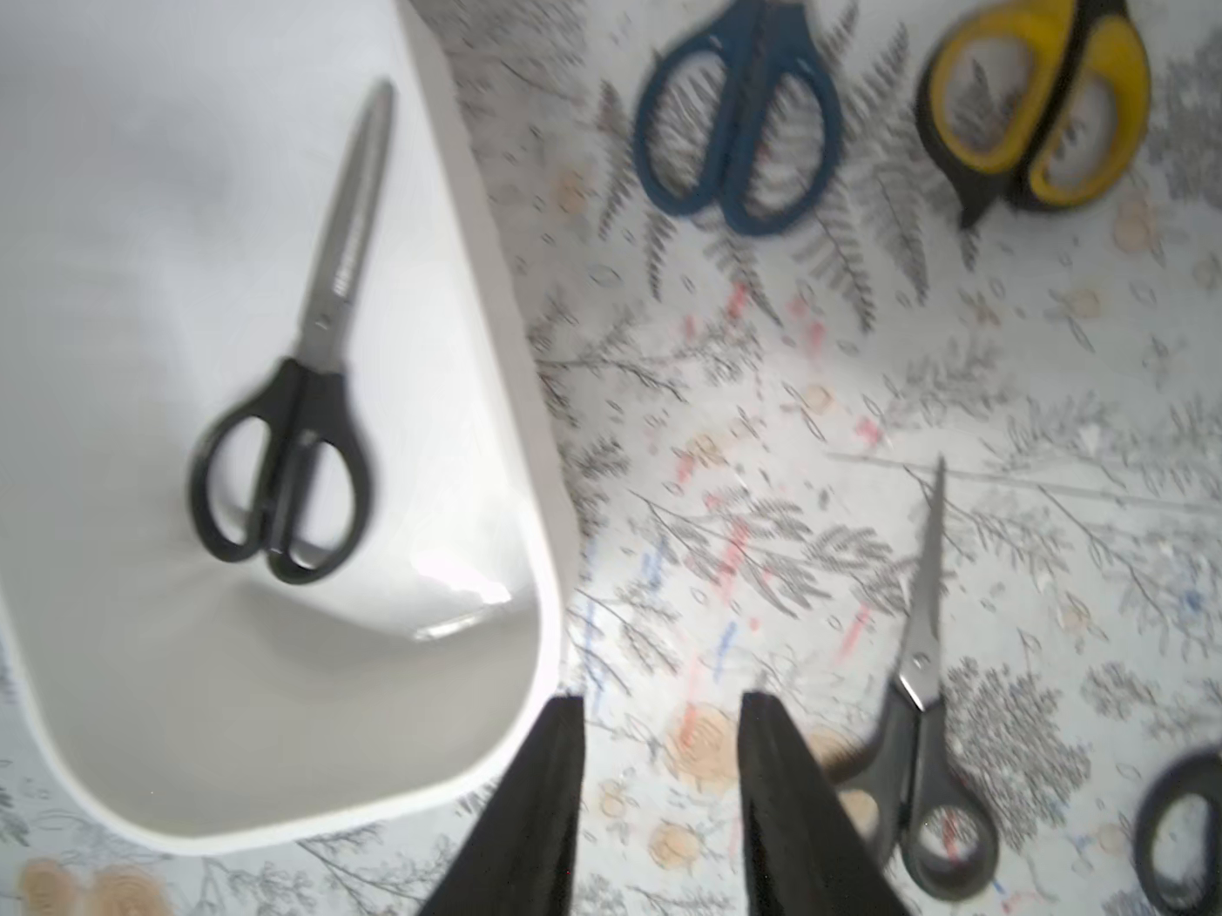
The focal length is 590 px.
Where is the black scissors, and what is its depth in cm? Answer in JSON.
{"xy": [299, 402], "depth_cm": 21.5}
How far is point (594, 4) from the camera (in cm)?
20.2
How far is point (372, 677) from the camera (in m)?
0.23
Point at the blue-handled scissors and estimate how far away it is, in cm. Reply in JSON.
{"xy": [758, 39], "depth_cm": 19.0}
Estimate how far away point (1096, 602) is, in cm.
19.4
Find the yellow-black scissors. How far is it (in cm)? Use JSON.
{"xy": [1065, 17], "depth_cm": 17.4}
